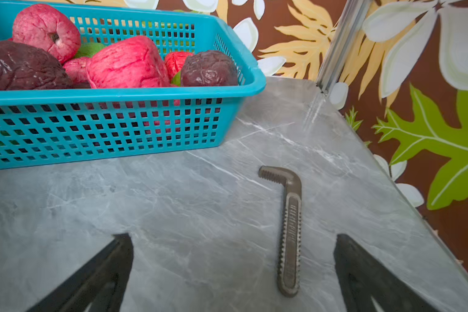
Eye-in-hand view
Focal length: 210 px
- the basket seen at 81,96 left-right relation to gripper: Left.
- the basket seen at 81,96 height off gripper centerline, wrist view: Up 0.036 m.
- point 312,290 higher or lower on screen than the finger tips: Lower.
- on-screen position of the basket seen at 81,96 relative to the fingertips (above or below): Above.
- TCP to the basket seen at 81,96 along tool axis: 0.091 m.
